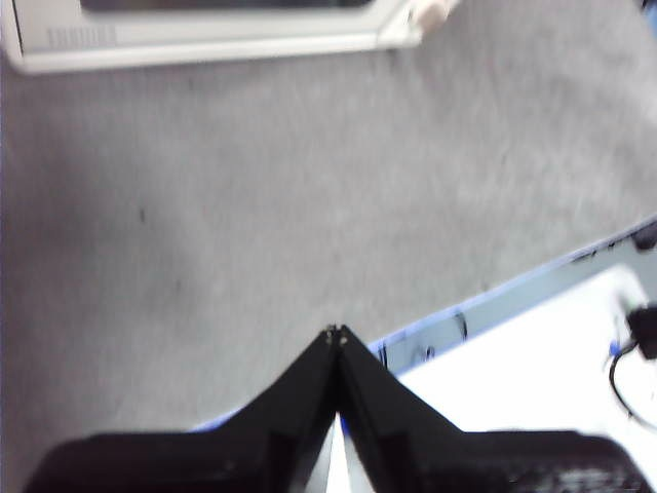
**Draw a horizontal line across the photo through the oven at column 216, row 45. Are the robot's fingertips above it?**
No.

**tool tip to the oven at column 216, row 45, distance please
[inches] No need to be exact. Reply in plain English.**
The distance separating the oven at column 216, row 45 from the fingertips is 12 inches.

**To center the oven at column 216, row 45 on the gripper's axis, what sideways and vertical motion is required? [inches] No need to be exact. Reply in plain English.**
The alignment correction needed for the oven at column 216, row 45 in the gripper's frame is 4 inches to the left and 4 inches up.

